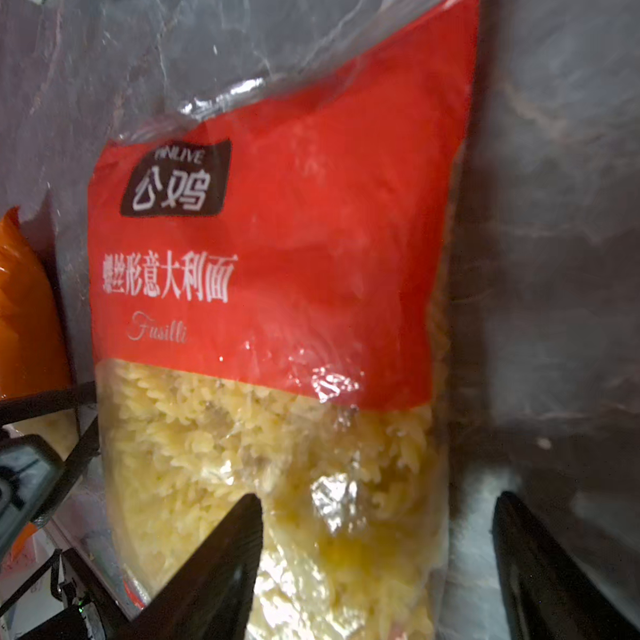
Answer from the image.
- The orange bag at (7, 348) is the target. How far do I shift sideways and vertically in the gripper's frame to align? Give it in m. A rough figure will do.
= 0.29 left; 0.07 down
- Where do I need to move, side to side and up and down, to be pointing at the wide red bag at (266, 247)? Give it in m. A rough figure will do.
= 0.03 left; 0.06 up
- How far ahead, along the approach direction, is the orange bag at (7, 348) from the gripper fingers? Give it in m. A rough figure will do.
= 0.19
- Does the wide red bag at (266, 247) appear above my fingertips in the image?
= yes
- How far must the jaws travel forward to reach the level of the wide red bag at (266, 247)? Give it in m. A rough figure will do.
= 0.03
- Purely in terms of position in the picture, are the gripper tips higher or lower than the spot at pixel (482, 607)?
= higher
